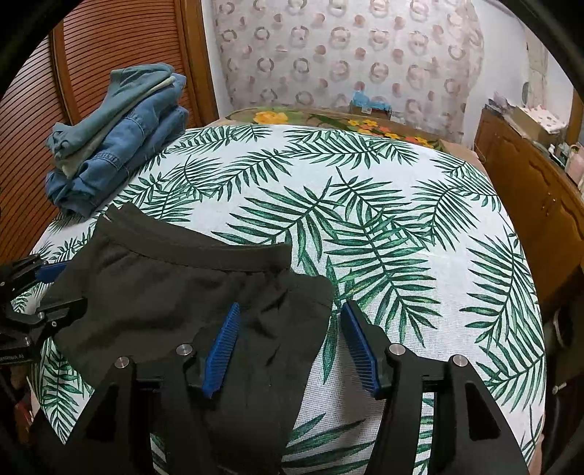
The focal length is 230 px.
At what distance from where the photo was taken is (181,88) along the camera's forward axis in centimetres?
29.2

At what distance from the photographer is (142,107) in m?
0.242

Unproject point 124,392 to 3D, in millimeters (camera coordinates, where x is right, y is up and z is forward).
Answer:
(-54, -47, 51)

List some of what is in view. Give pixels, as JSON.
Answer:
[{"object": "patterned curtain", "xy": [346, 54]}]

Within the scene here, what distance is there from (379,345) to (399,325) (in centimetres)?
5.9

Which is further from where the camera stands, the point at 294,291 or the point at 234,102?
the point at 234,102

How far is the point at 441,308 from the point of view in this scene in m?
0.131

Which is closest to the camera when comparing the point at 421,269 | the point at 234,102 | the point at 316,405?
the point at 316,405

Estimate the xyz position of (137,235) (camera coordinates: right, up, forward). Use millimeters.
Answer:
(-120, 13, 154)

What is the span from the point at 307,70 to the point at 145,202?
188.8 centimetres

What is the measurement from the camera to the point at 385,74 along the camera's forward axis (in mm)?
1276

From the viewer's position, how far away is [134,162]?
0.274 meters

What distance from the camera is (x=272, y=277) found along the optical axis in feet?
0.470

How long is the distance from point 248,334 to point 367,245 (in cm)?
10.7

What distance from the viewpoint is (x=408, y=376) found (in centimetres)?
6.1

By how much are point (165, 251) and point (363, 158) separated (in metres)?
0.233

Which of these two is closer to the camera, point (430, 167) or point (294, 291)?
point (294, 291)

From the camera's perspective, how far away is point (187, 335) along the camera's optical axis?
0.121 m
